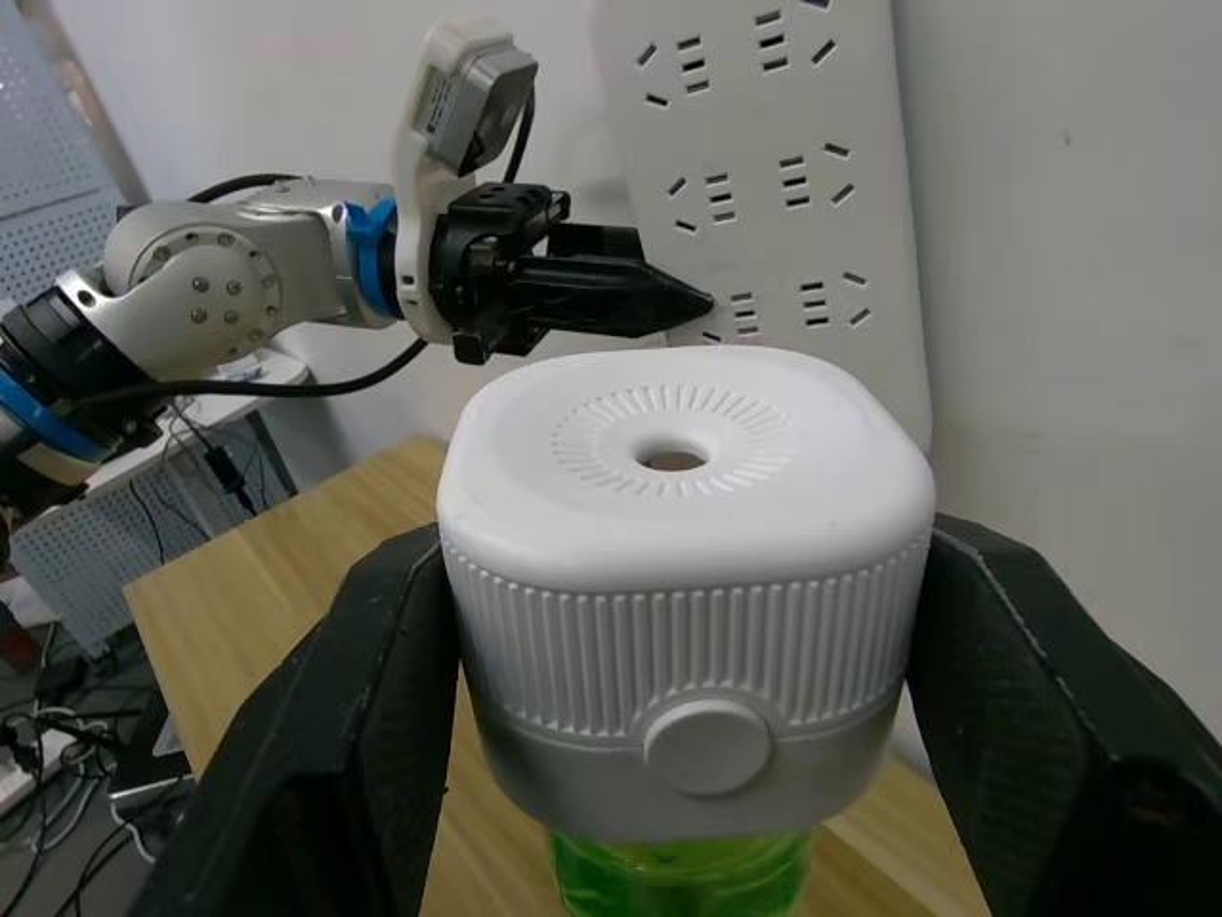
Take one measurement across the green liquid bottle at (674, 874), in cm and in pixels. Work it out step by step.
Actual span ≈ 3.2 cm
Endpoints: (558, 875), (804, 873)
Apparent span = √((804 - 558)² + (875 - 873)²) = 246 px
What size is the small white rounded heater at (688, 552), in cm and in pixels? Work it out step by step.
Actual span ≈ 6.6 cm
Endpoints: (677, 351), (706, 837)
Apparent span = √((706 - 677)² + (837 - 351)²) = 487 px
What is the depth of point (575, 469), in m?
0.083
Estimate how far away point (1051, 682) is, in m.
0.061
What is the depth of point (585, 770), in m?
0.077
